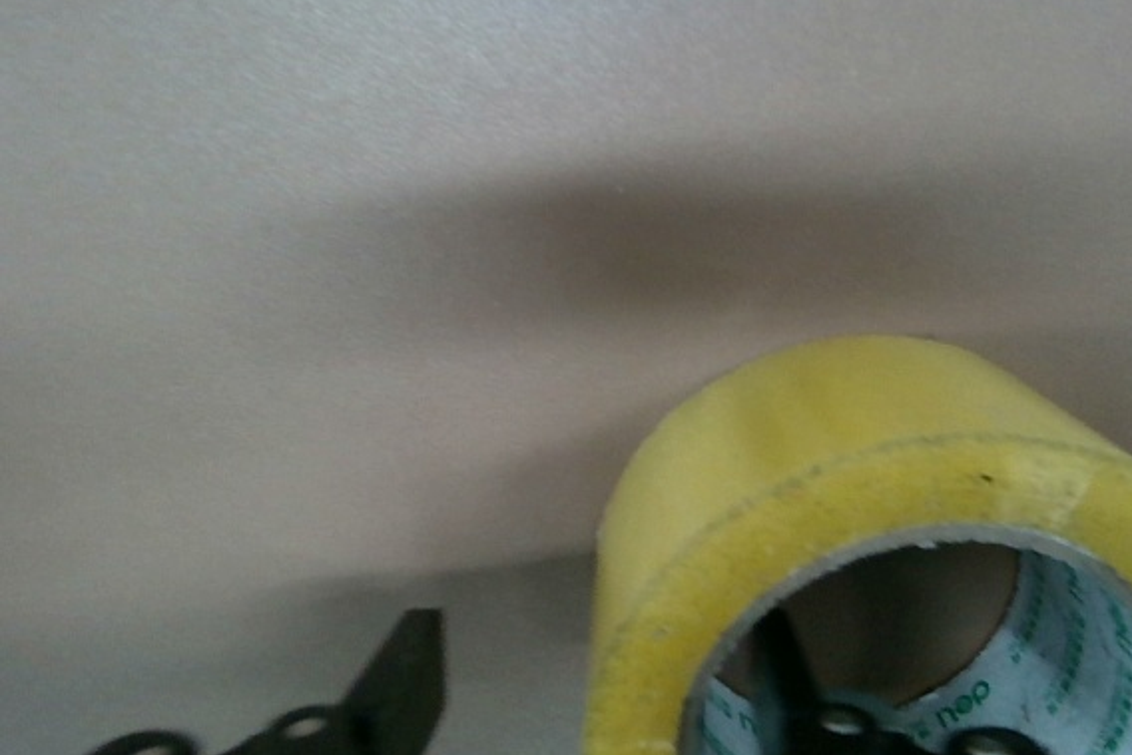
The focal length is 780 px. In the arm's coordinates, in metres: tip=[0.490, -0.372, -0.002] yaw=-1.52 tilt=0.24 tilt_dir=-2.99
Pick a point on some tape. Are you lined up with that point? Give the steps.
Tape: pixel (844, 455)
Spot straight below the gripper: (595, 635)
Error right in the image ≈ 0.039 m
Error up in the image ≈ 0.062 m
Image right, in the arm's axes = (cos(yaw), sin(yaw)) = (cos(-1.52), sin(-1.52)) = (0.051, -0.999)
Image up, in the arm's axes = (-sin(yaw), cos(yaw)) = (0.999, 0.051)
Move = error right × image right + error up × image up = 0.039 × (0.051, -0.999) + 0.062 × (0.999, 0.051) = (0.064, -0.036) m
Goal = tip + move = (0.490, -0.372) + (0.064, -0.036) = (0.554, -0.408) m
Length of the move = √(0.064² + (-0.036)²) = 0.073 m
Lined up (within 0.02 m)? 0.073 ≥ 0.02, so no
